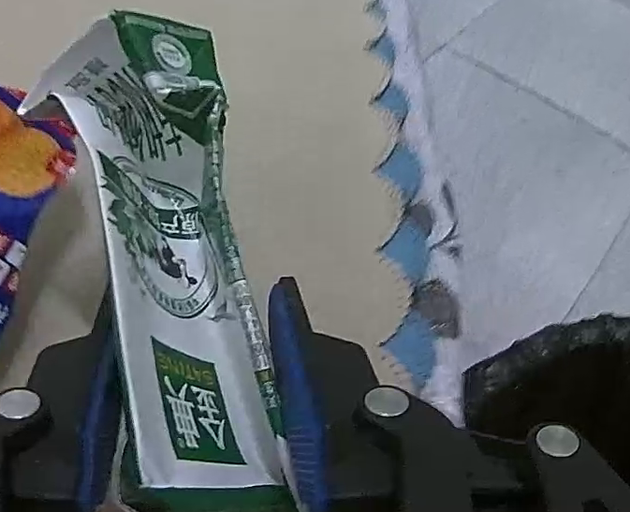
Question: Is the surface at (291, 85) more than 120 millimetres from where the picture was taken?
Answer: Yes.

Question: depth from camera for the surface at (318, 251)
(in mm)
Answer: Looks like 202 millimetres.

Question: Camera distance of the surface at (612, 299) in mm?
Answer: Around 751 millimetres.

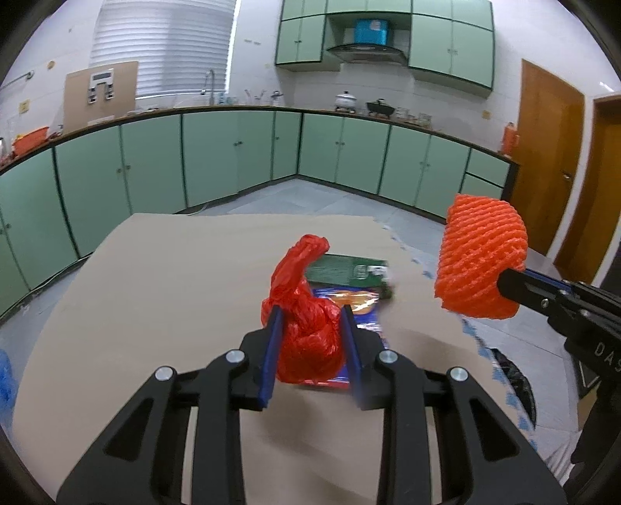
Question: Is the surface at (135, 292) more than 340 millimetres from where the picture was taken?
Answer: No.

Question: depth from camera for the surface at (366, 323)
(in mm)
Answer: Looks like 231 millimetres.

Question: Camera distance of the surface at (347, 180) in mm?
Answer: Around 2272 millimetres.

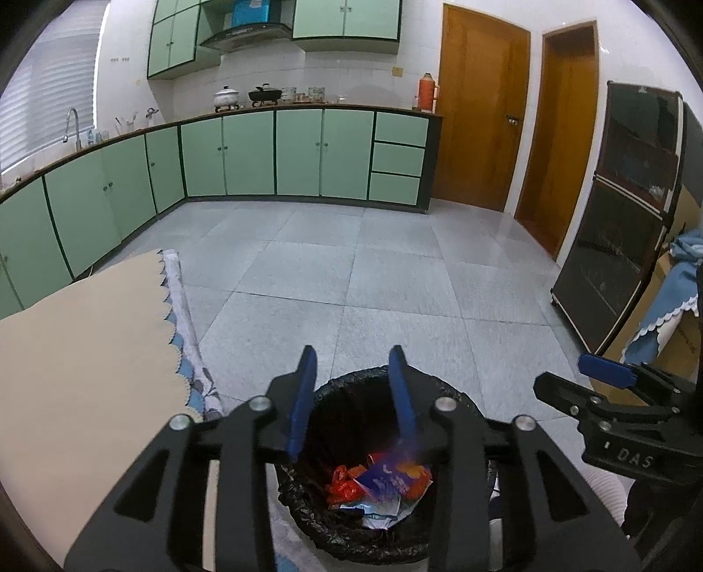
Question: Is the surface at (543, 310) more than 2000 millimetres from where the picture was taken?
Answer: No.

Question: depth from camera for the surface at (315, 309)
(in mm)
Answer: Looks like 1040 millimetres.

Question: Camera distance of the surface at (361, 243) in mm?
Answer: Around 1508 millimetres.

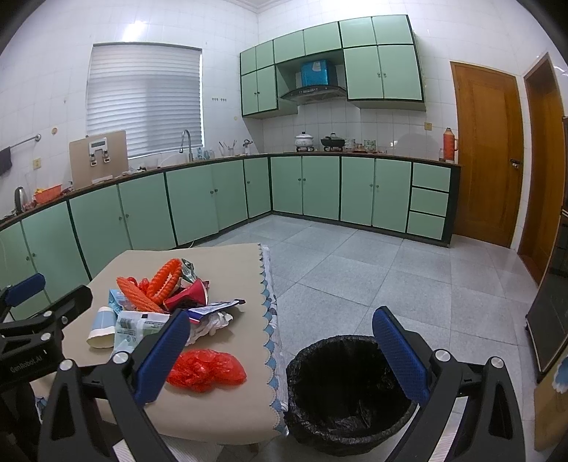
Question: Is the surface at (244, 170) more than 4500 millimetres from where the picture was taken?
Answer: No.

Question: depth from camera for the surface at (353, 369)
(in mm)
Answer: Looks like 559 millimetres.

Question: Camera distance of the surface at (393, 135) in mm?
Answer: Around 2205 millimetres.

